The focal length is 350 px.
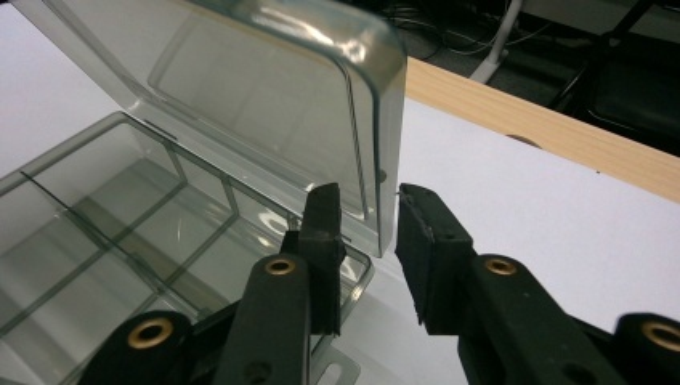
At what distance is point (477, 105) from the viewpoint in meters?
0.354

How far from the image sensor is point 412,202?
94 millimetres

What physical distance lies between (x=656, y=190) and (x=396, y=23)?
5.319ft

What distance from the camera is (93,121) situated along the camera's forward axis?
0.280 meters

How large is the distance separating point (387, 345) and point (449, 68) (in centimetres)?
149.9

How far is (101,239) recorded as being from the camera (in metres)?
0.214

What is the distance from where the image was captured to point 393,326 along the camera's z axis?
19.2 cm

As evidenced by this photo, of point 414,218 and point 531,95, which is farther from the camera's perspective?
point 531,95

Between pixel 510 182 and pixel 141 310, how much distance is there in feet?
0.842

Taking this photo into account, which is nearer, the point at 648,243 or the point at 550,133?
the point at 648,243

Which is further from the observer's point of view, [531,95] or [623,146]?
[531,95]

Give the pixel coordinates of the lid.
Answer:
(265,89)

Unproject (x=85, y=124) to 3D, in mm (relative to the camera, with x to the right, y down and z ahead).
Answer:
(-203, -54, 277)

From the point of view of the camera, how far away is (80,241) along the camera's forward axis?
212 mm

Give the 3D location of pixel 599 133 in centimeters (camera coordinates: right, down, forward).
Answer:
(25.2, -5.6, 33.5)

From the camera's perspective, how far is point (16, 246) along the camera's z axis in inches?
8.23

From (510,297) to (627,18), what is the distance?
2.777 feet

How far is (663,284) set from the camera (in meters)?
0.214
